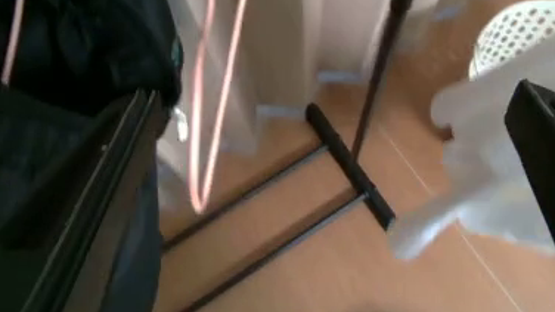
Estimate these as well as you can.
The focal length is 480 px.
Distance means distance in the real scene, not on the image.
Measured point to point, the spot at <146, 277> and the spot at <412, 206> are 0.9 m apart.
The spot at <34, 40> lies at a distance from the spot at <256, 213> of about 1.0 m.
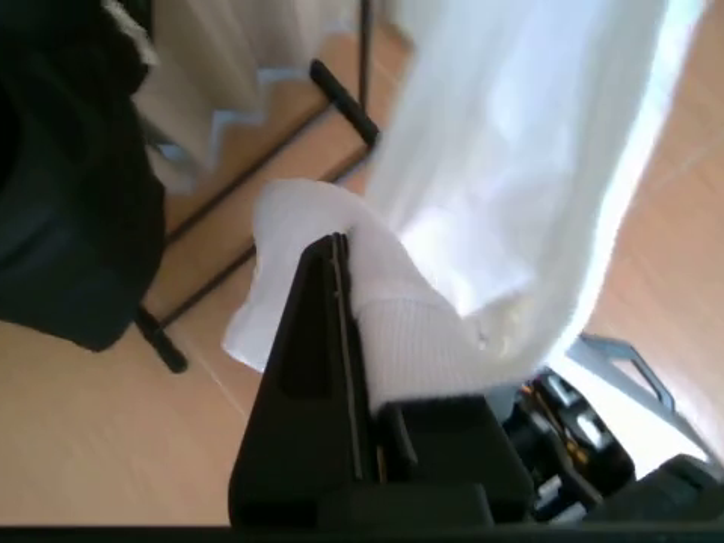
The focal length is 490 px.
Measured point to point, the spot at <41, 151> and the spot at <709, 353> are 1.4 m apart.
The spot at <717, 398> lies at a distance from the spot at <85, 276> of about 1.4 m.
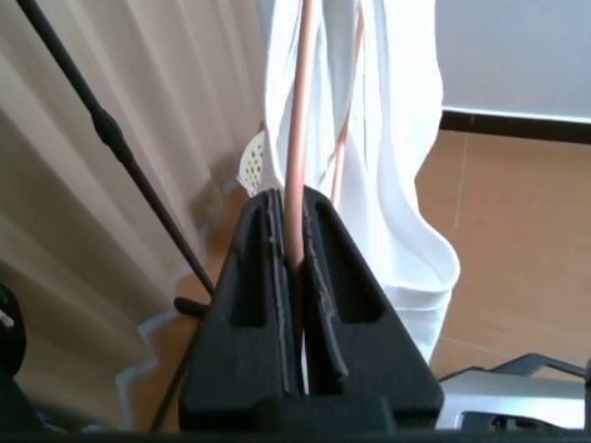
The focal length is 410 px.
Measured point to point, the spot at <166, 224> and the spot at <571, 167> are 1.4 m apart.
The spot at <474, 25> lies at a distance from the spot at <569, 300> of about 0.9 m.
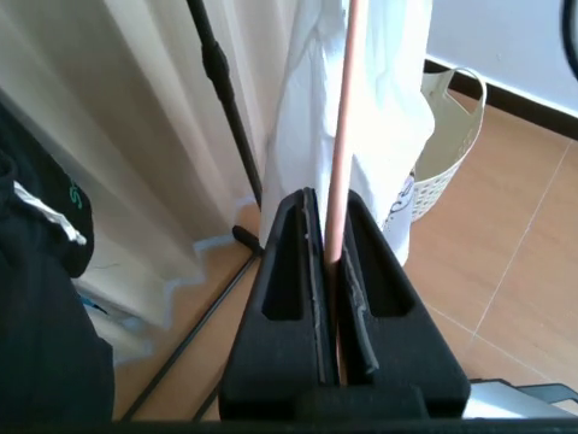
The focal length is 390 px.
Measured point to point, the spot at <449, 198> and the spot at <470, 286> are 0.3 m apart.
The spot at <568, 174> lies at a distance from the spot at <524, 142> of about 0.2 m.
